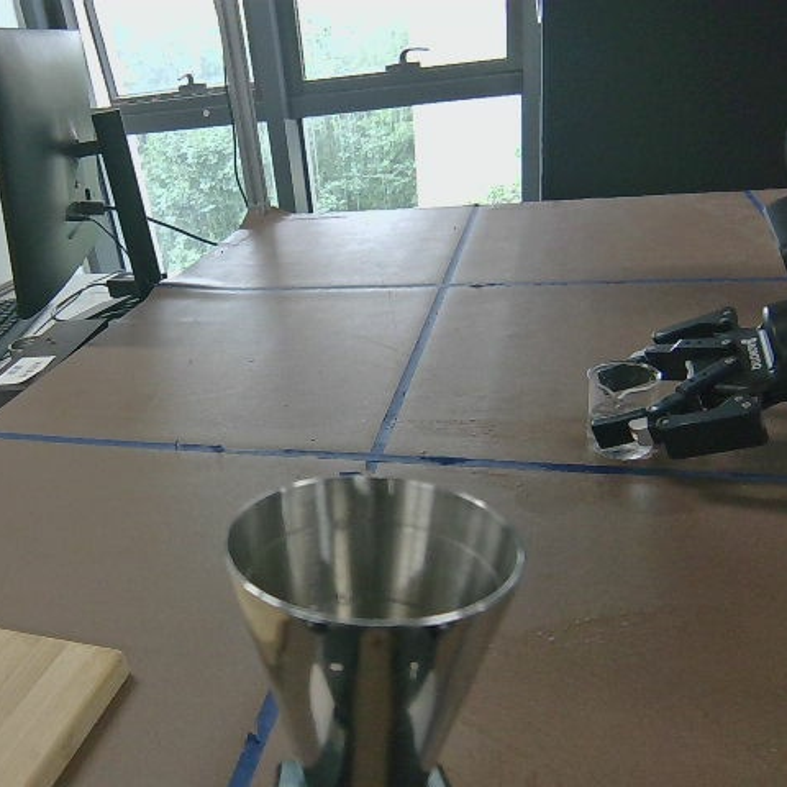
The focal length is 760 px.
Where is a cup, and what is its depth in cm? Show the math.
Pixel: (623, 386)
Edges: (623, 361), (623, 459)
Size in the image = 459 - 361 = 98 px
Actual size ≈ 7.2 cm
Distance = focal length · actual size / size in the image = 760 · 7.2 / 98 = 55.8 cm
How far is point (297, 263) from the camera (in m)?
1.103
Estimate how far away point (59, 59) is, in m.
1.018
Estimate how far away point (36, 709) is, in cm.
39.0
